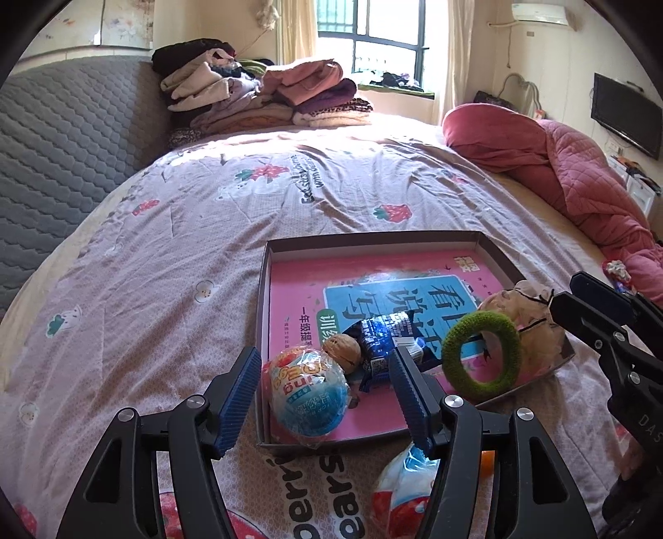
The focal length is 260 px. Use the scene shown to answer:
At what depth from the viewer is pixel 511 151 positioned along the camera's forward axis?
1.926 feet

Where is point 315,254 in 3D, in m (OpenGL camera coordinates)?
(-0.015, 0.037, -0.313)

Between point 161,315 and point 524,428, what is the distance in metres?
0.299

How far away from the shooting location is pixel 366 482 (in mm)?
137

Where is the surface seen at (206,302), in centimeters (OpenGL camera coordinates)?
(-13.1, -1.9, -25.5)

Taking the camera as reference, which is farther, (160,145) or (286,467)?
(160,145)

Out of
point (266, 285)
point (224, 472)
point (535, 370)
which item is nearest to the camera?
point (224, 472)

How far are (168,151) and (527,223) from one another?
134.4 centimetres

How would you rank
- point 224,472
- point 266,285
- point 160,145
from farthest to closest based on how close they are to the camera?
point 160,145
point 266,285
point 224,472

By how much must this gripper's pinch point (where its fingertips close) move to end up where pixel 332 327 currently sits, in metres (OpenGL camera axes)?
(0.005, -0.006, -0.110)

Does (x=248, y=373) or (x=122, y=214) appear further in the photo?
(x=122, y=214)

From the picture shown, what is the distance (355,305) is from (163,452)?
9.10 inches

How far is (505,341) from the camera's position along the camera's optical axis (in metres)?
0.175

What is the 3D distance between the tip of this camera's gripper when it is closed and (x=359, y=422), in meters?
0.084

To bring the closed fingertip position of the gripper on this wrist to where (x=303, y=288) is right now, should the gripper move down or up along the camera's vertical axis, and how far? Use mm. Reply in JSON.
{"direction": "up", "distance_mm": 30}

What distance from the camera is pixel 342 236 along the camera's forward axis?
308mm

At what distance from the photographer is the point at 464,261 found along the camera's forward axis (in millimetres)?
316

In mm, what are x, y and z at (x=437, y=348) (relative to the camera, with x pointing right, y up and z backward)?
(102, -59, -219)

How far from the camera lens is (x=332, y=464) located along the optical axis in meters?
0.149

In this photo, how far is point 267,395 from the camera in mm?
175

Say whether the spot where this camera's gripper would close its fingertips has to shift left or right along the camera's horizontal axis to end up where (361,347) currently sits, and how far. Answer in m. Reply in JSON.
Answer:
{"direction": "right", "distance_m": 0.027}

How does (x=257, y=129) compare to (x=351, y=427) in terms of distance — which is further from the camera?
(x=257, y=129)

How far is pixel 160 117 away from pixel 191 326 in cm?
117.3

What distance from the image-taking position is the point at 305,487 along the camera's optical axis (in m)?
0.136

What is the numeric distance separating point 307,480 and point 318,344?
12.0cm

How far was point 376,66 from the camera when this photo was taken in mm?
2347

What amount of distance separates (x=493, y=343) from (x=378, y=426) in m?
0.128
